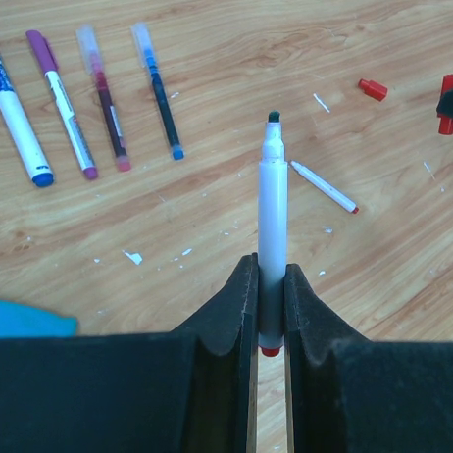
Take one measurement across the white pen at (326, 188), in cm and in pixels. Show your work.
True span ≈ 8.3 cm
Edges: (290, 160), (357, 211)
Span in the image = √((357 - 290)² + (211 - 160)²) = 84 px
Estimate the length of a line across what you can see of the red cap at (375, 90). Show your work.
True span ≈ 3.2 cm
Edges: (359, 83), (385, 94)
Span in the image = √((385 - 359)² + (94 - 83)²) = 28 px
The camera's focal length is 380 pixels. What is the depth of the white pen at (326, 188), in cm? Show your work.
Distance from the camera = focal length · true span / span in the image = 380 · 8.3 / 84 = 37.5 cm
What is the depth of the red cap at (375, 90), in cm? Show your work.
Distance from the camera = focal length · true span / span in the image = 380 · 3.2 / 28 = 43.4 cm
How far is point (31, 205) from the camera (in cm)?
29.4
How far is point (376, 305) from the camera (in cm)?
36.8
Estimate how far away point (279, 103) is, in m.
0.399
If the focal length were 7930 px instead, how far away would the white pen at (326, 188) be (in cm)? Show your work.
Distance from the camera = focal length · true span / span in the image = 7930 · 8.3 / 84 = 783.6 cm
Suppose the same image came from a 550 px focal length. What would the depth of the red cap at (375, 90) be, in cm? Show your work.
Distance from the camera = focal length · true span / span in the image = 550 · 3.2 / 28 = 62.9 cm
